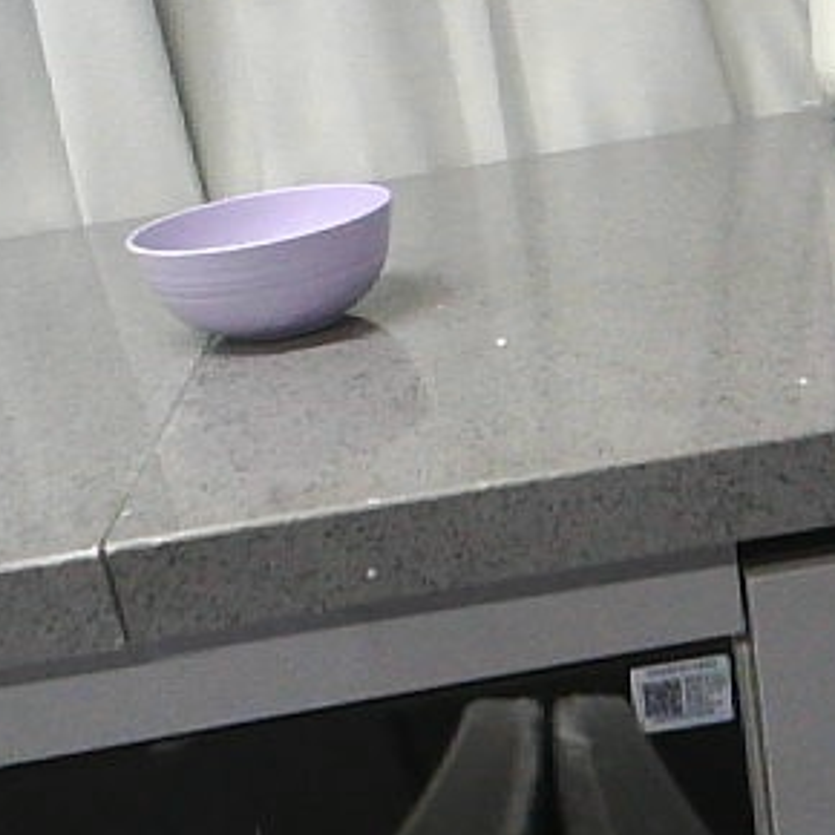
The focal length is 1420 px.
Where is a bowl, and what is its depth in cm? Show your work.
Pixel: (269, 263)
Endpoints: (151, 283), (387, 247)
Size in the image = sqrt((387 - 151)^2 + (283 - 247)^2) = 239 px
Real size ≈ 11.5 cm
Distance from the camera = focal length * real size / size in the image = 1420 * 11.5 / 239 = 68.3 cm
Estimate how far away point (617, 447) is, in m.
0.524
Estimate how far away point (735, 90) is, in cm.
111.8
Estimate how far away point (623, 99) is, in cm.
110.5
